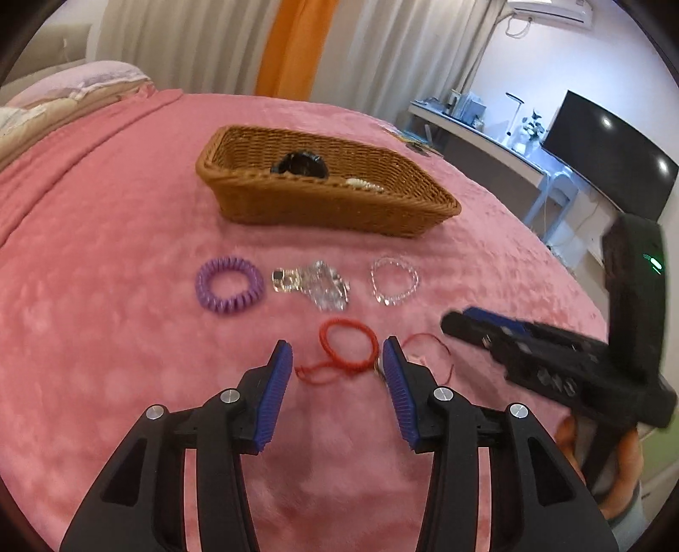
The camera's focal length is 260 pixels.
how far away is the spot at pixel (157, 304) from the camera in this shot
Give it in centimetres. 15.0 cm
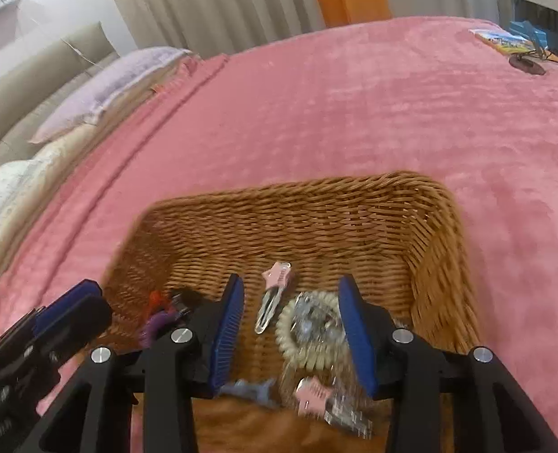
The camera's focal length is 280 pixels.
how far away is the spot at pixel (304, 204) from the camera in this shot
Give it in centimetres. 21.3 cm
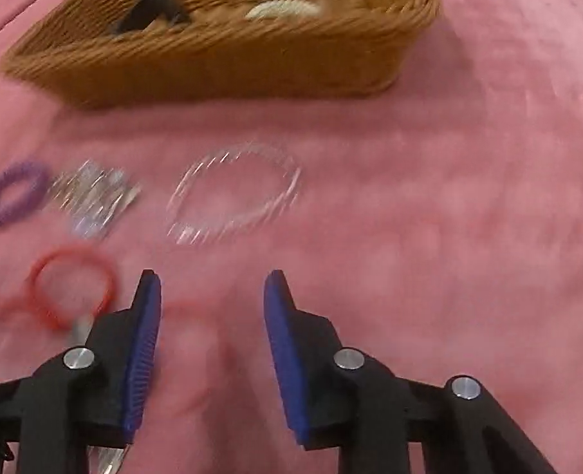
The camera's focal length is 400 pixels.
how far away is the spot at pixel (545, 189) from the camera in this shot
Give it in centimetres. 16.4 cm
